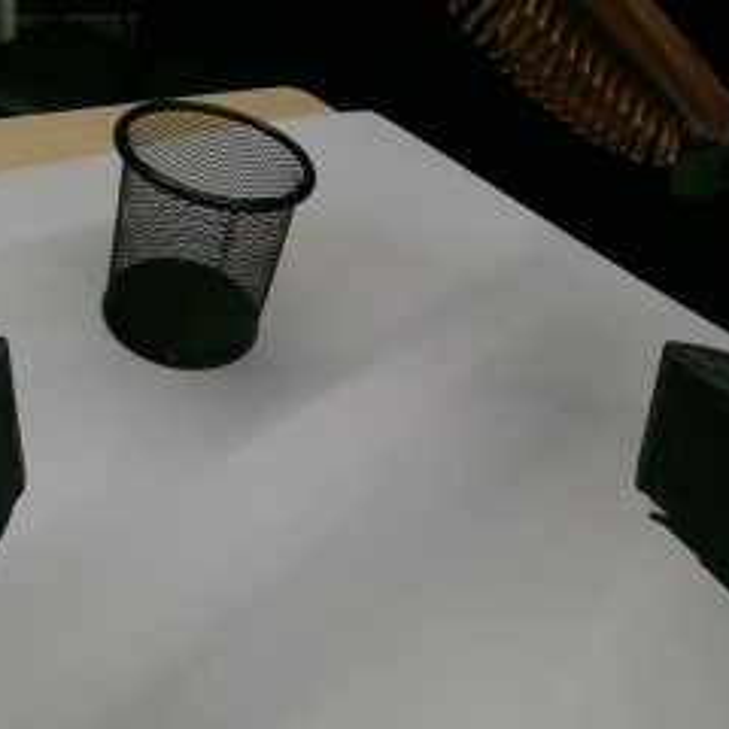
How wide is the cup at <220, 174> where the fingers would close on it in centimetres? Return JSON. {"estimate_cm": 7.6}
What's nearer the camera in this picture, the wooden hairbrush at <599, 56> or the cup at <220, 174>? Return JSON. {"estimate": "wooden hairbrush"}
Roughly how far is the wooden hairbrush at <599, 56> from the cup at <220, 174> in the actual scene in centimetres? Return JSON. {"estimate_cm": 18.4}
